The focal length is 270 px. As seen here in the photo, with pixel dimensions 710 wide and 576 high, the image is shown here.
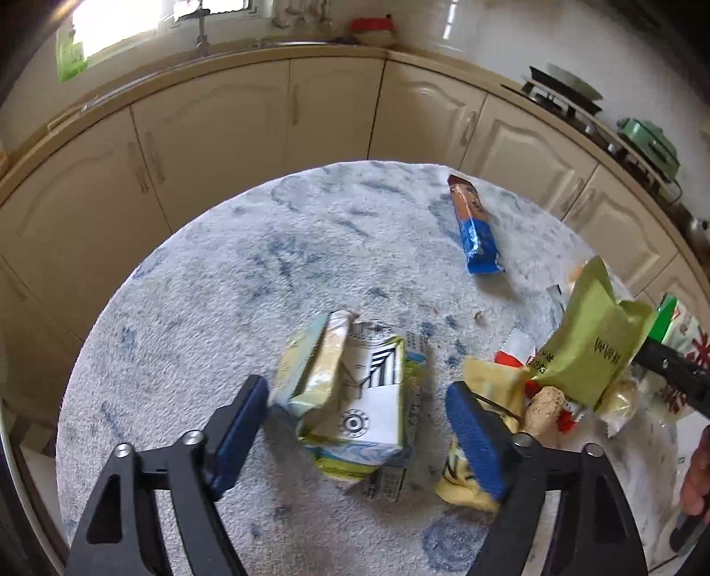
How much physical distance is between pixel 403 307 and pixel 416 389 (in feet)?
0.171

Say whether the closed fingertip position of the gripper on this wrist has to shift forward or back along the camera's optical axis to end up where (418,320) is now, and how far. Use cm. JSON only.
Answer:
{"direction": "forward", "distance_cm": 2.6}

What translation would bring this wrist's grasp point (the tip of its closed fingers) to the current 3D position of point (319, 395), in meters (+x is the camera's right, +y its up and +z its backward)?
(-0.012, 0.005, 0.037)

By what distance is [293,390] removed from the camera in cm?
9.7

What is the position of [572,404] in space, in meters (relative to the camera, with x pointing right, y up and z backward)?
(0.130, -0.055, -0.121)

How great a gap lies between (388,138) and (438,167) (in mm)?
870

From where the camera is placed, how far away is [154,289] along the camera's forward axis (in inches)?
5.65

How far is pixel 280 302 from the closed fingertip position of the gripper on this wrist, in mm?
60

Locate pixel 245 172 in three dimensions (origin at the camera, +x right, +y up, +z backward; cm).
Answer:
(-31.9, 40.5, -69.1)

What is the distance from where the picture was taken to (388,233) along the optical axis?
0.194 meters

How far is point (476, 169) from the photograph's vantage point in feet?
2.620

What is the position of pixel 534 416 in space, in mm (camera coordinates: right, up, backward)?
(94, -55, -115)

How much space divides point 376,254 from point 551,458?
152 millimetres

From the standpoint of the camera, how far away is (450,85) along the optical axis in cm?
63.6

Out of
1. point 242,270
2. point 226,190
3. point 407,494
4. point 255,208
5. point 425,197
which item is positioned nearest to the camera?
point 407,494

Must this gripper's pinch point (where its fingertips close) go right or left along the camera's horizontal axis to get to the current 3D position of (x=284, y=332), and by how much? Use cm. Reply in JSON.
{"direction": "left", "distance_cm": 3.6}

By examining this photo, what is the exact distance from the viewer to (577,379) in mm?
115

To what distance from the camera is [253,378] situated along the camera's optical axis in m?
0.106

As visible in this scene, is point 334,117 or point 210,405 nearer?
point 210,405

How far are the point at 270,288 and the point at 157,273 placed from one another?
8.4 centimetres

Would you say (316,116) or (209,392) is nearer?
(209,392)

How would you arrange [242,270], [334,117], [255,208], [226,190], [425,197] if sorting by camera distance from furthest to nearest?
[334,117] → [226,190] → [425,197] → [255,208] → [242,270]

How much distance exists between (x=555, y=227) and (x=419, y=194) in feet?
0.558

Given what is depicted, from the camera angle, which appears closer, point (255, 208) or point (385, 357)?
point (385, 357)

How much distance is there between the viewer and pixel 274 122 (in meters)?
0.637

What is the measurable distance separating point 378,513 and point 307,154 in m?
0.968

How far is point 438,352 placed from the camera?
0.147m
